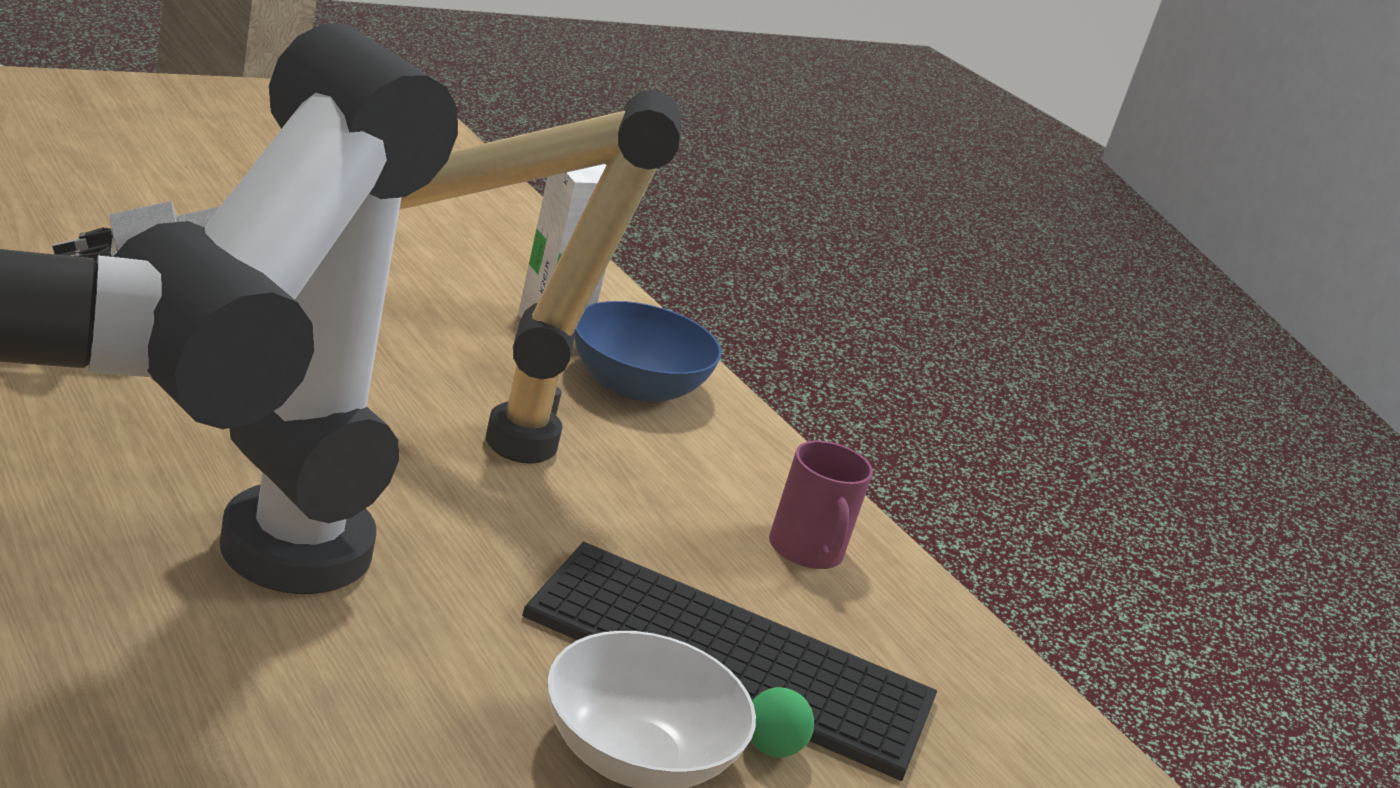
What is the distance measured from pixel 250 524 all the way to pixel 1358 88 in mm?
4667

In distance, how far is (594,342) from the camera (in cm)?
187.1

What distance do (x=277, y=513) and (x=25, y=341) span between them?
387 millimetres

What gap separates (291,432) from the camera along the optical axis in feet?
4.298

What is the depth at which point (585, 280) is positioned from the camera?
1562mm

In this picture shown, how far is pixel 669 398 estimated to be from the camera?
180.2cm

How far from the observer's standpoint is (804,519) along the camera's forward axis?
1.580m

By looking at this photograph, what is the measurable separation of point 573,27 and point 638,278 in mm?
2381

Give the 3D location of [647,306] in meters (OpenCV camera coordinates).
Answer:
(-0.062, -0.104, 1.901)

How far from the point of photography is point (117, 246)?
1.567m

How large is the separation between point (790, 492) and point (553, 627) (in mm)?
305

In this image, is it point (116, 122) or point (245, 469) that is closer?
point (245, 469)

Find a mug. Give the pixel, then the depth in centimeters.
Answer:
(820, 504), 156.8 centimeters

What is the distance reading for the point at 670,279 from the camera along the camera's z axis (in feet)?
14.647

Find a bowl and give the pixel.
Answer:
[649, 709]

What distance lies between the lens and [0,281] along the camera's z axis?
3.246 feet

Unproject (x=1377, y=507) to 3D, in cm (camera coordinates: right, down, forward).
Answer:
(181.3, 30.4, 428.6)

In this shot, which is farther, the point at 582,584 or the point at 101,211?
the point at 101,211

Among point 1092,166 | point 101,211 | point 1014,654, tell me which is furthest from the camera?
point 1092,166
